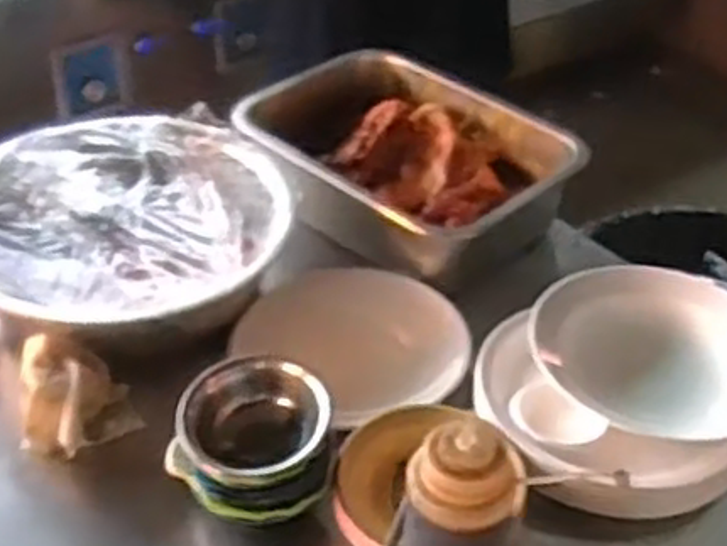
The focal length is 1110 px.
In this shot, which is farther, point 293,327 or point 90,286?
point 293,327

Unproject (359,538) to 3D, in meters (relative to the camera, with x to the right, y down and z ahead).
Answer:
(-0.004, 0.224, 0.933)

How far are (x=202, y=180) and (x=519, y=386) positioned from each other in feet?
1.451

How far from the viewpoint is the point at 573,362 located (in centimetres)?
103.7

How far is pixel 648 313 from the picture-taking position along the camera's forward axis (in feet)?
3.515

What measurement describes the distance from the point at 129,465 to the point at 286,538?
0.547 feet

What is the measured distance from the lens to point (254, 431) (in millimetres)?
932

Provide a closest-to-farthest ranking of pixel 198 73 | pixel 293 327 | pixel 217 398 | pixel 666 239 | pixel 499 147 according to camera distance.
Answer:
pixel 217 398 < pixel 293 327 < pixel 499 147 < pixel 666 239 < pixel 198 73

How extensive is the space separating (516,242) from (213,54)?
1196 millimetres

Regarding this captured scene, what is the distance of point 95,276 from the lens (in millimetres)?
1108

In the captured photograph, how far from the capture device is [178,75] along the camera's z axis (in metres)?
2.255

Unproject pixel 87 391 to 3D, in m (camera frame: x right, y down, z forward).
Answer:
(-0.243, 0.104, 0.979)

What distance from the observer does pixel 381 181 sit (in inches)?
51.31

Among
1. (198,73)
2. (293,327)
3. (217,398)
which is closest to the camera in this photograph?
(217,398)

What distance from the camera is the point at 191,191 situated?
3.994 ft

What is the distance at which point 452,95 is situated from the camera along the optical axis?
1379mm

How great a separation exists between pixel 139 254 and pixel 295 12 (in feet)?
2.694

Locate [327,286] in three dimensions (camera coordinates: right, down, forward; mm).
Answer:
(-40, 15, 1237)

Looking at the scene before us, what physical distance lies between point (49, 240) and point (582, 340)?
0.543m

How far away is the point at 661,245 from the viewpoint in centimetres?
177.0

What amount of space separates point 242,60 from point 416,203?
1093mm

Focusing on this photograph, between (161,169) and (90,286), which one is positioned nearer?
(90,286)

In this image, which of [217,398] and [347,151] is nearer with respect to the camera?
[217,398]
